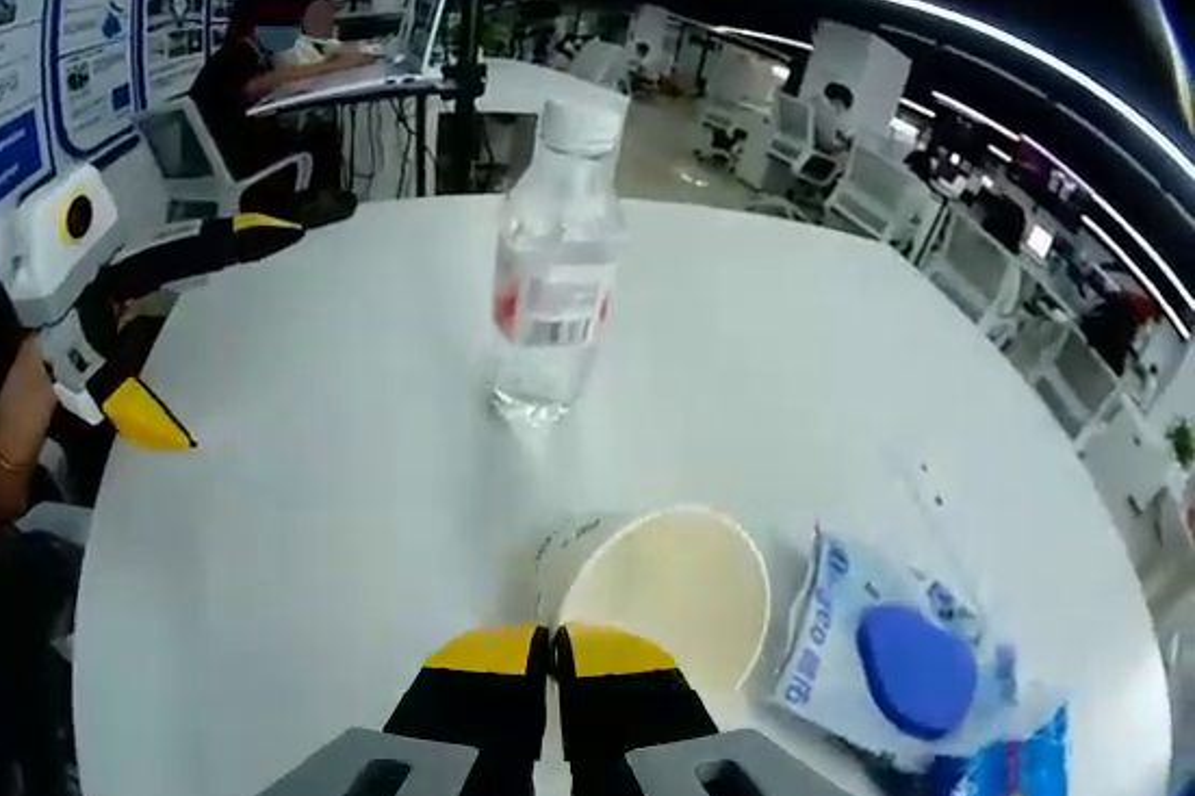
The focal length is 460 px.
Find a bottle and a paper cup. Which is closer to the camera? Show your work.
Bottle: at (560, 217), depth ≈ 17.9 cm
Paper cup: at (705, 591), depth ≈ 13.0 cm
Depths: 13.0 < 17.9
Closer to the camera: paper cup
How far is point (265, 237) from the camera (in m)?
0.23
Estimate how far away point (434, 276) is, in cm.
37.9
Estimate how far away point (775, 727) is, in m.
0.17
